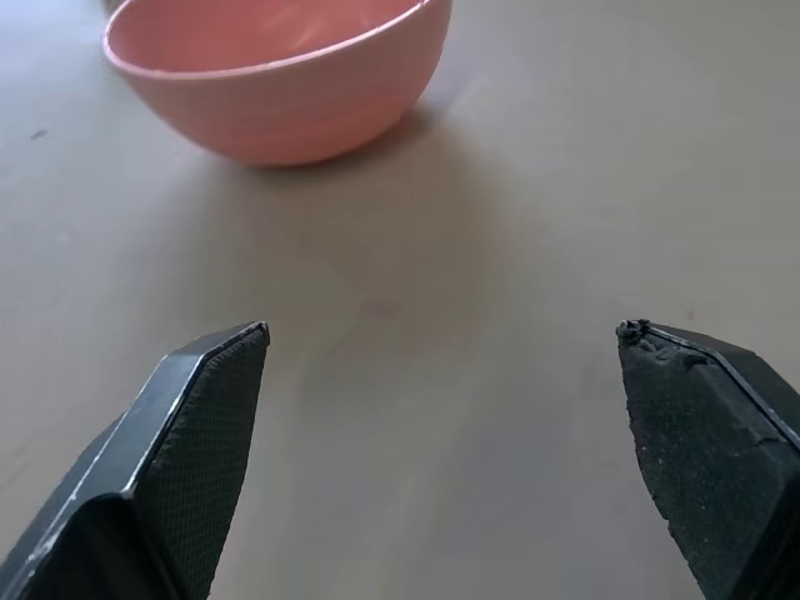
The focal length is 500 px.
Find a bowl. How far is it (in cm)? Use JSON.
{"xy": [275, 75], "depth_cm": 14.0}
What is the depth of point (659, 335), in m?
0.089
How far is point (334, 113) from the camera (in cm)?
15.9
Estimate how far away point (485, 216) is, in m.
0.167
